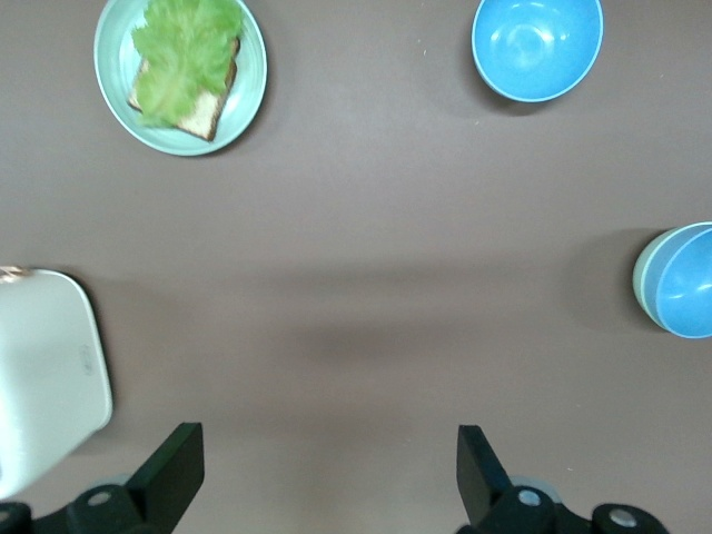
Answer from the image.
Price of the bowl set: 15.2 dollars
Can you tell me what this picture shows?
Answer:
A robot gripper's dark fingers reach over a grey-brown surface holding bowls, a plate of bread with lettuce, and a pale rounded object.
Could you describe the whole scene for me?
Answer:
The view looks down on a plain grey-brown surface with a plate of food at the upper left and bowls toward the right. A smooth, whitish object with rounded corners is partly in view at the left. Two black gripper fingers come in from the bottom edge.
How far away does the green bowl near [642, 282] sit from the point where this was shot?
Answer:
roughly 49.2 centimetres
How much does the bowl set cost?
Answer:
15.2 dollars
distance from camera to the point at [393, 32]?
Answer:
roughly 49.0 centimetres
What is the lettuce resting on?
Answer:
A slice of bread
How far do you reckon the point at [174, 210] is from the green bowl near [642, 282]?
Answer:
roughly 56.9 centimetres
